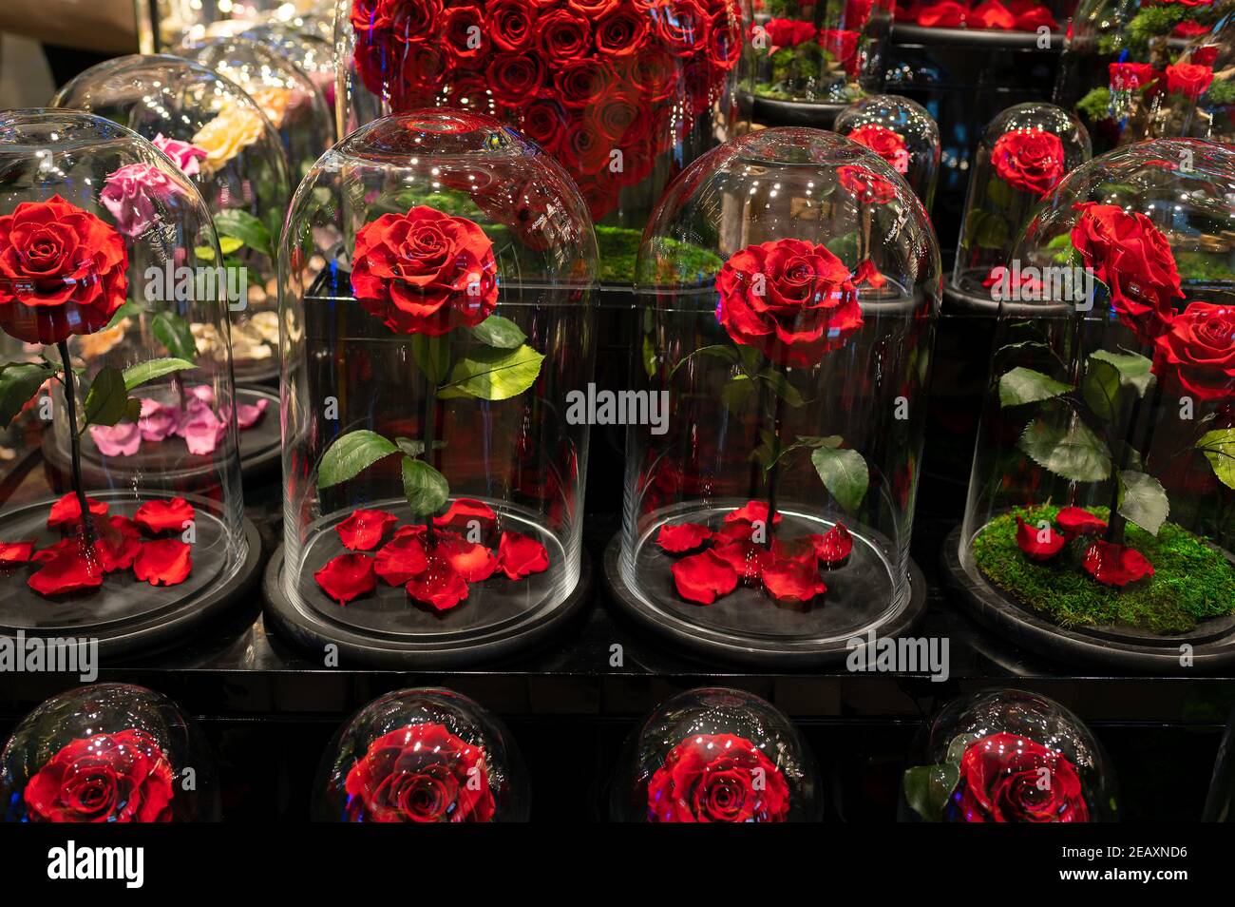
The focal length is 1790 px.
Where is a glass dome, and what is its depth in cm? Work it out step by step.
Position in the image: (433, 391)
Edge pixels: (423, 658), (445, 112)
Span in pixels = sqrt((445 - 423)^2 + (658 - 112)^2) = 546 px
Real span: about 30.3 cm
Depth = focal length * real span / span in pixels = 1790 * 30.3 / 546 = 99.3 cm
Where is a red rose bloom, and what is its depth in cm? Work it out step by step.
Position in the image: (420, 779)
Edge pixels: (344, 782), (488, 778)
Span in pixels = sqrt((488 - 344)^2 + (782 - 778)^2) = 144 px
Real span: about 6.8 cm
Depth = focal length * real span / span in pixels = 1790 * 6.8 / 144 = 84.5 cm
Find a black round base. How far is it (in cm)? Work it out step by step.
Position in the image: (410, 646)
Edge pixels: (267, 622), (579, 614)
Span in pixels = sqrt((579 - 267)^2 + (622 - 614)^2) = 312 px
Real span: about 16.6 cm
Depth = focal length * real span / span in pixels = 1790 * 16.6 / 312 = 95.2 cm
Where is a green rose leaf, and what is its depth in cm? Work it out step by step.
Position in the image: (494, 374)
Edge pixels: (443, 388), (543, 357)
Span in pixels = sqrt((543 - 443)^2 + (388 - 357)^2) = 105 px
Real span: about 5.7 cm
Depth = focal length * real span / span in pixels = 1790 * 5.7 / 105 = 97.2 cm
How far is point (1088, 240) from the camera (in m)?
0.99
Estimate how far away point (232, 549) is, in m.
1.04
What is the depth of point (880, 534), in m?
1.06
